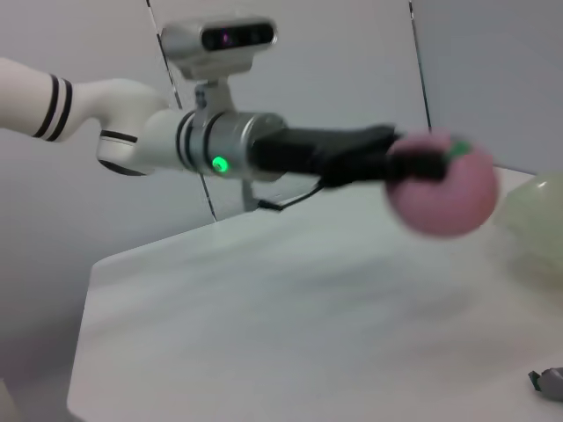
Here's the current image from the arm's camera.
Quick one: depth of the spot at pixel 269,195? A rough figure will do. Tell me briefly. Depth: 876 mm.
Please verify whether the lens is less than 300 mm from the spot at pixel 284,324. no
Find the distance between the spot at pixel 431,317 and the camera. A rough figure will do. Tell me briefly. The camera is 444 mm from the spot at pixel 431,317.
For this image, determine the depth of the spot at pixel 509,381. A rough figure will do. Tell me briefly. The depth is 352 mm.
i need the depth for the spot at pixel 215,339
A rough figure will do. Tell me briefly. Depth: 495 mm.
Depth reading at the spot at pixel 308,326? A rough figure will do. Tell me briefly. 477 mm or so.
Give the depth of the spot at pixel 328,328 relative to the camera. A rough figure will do. Tell me briefly. Roughly 466 mm from the viewpoint.
Any idea how far the spot at pixel 431,317 is from the spot at pixel 215,339? A rough figure will do. Tell me briefly. About 196 mm apart.
